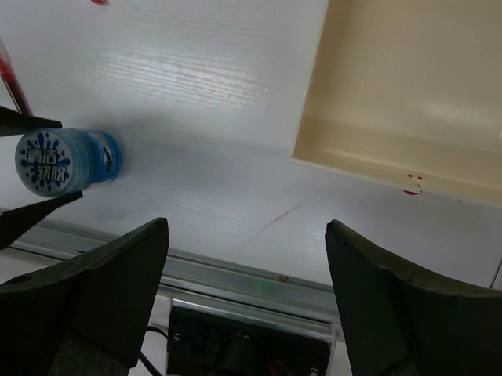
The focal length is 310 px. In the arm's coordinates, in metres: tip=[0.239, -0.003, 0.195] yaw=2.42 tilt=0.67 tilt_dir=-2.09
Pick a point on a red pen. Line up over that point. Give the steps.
Red pen: pixel (14, 93)
Spot straight below the gripper: (281, 167)
Gap right in the picture ≈ -0.308 m
Gap up in the picture ≈ 0.079 m
Picture right, in the arm's axes = (cos(yaw), sin(yaw)) = (cos(2.42), sin(2.42)) = (-0.751, 0.661)
Picture up, in the arm's axes = (-sin(yaw), cos(yaw)) = (-0.661, -0.751)
Move = gap right * picture right + gap up * picture up = -0.308 * (-0.751, 0.661) + 0.079 * (-0.661, -0.751) = (0.179, -0.263) m
New position = tip + move = (0.239, -0.003) + (0.179, -0.263) = (0.418, -0.266) m
Length of the move = sqrt(0.179^2 + (-0.263)^2) = 0.318 m
Lined up before the move (within 0.02 m)? 0.318 >= 0.02, so no
